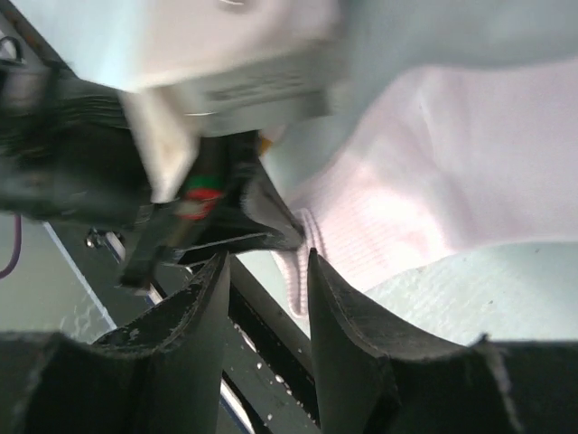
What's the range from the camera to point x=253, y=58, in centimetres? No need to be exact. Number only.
8
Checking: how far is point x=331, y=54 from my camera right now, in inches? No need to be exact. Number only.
3
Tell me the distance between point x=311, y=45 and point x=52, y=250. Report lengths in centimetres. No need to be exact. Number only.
43
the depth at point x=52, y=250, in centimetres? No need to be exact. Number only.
41
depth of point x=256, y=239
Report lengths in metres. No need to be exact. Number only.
0.22
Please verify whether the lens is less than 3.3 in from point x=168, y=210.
nope
